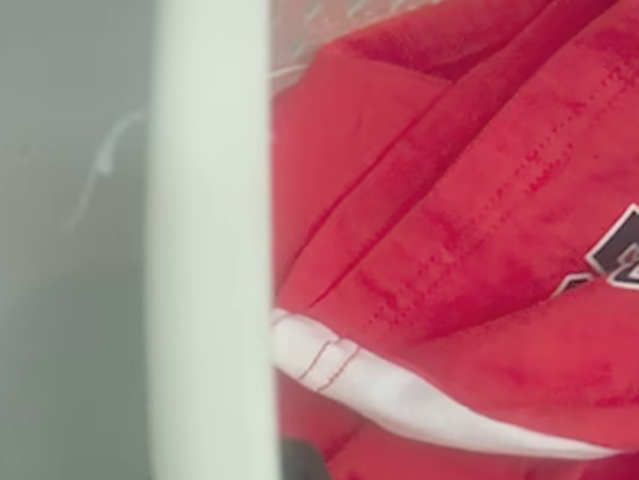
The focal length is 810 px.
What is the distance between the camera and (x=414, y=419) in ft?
0.612

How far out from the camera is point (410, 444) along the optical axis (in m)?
0.202

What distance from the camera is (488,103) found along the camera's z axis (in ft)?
0.693

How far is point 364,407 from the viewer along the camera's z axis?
18.8 cm

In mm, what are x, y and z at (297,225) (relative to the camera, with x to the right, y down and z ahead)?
(-6, -3, 218)

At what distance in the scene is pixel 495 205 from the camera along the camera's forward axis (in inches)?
8.20

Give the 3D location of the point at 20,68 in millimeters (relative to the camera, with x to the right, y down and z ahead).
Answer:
(-85, -48, 238)

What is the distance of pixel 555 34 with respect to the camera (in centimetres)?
21.2

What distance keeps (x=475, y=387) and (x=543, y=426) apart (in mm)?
18

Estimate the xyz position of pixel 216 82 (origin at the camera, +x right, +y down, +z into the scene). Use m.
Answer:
(-0.009, -0.013, 0.073)

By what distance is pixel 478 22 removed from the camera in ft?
0.736

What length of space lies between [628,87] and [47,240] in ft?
0.512

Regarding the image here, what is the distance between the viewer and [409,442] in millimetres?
202

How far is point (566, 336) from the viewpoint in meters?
0.195
